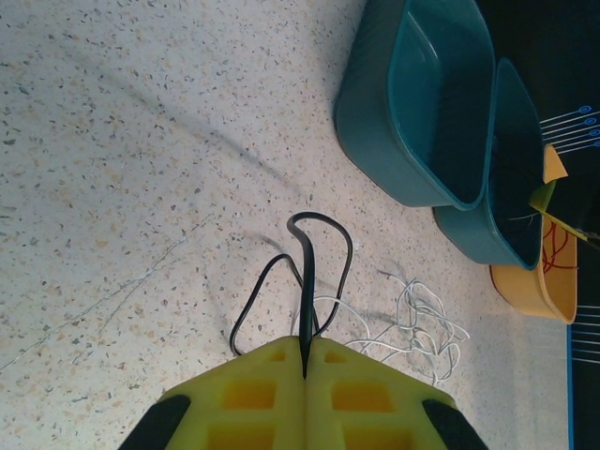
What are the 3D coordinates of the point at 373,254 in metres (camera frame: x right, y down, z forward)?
(0.066, 0.027, 0.328)

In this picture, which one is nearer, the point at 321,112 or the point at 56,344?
the point at 56,344

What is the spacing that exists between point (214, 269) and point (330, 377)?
0.163 meters

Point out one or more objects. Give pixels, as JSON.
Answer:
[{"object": "white cable", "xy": [424, 323]}, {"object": "black cable", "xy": [309, 246]}, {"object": "red cable", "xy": [558, 247]}]

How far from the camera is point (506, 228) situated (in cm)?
47.6

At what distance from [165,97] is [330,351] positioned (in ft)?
0.618

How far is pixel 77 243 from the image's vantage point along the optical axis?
175 millimetres

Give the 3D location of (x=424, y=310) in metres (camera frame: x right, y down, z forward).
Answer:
(0.128, 0.089, 0.375)

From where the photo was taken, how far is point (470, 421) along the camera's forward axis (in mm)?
413

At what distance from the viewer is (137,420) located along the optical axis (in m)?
0.184

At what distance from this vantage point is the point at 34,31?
0.173m

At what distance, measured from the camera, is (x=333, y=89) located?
1.038 feet

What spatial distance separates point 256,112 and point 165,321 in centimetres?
15.0

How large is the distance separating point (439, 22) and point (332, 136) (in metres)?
0.226

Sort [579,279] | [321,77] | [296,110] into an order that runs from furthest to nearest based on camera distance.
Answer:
[579,279] → [321,77] → [296,110]

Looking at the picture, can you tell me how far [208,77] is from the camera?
0.235 metres

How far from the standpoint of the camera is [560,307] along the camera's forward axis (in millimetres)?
529

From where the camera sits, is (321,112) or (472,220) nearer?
(321,112)
